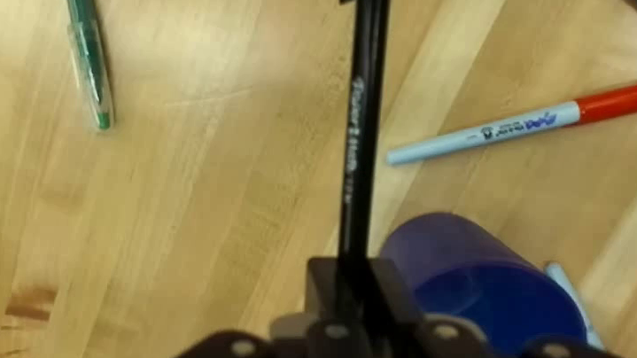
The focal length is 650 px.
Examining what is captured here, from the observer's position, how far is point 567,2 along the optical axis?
1.076 ft

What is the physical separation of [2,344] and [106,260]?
0.303ft

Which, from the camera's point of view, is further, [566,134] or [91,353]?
[91,353]

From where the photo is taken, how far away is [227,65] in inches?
13.11

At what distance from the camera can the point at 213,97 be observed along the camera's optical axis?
337mm

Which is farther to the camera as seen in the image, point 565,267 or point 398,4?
point 565,267

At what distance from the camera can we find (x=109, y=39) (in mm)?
328

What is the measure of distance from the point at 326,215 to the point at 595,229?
0.456 feet

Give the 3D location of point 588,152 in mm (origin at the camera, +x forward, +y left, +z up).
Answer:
(347, -134, 12)

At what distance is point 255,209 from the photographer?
1.162 ft

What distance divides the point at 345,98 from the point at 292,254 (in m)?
0.09

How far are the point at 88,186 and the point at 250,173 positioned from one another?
9.1 centimetres

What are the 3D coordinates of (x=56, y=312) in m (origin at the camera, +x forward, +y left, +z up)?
(0.370, 0.157, -0.080)

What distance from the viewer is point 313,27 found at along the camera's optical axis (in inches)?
12.95

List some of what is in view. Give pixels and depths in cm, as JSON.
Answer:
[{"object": "black pen", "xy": [365, 109], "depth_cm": 15.7}]

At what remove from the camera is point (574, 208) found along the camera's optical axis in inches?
13.97

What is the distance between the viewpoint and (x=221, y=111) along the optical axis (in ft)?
1.11
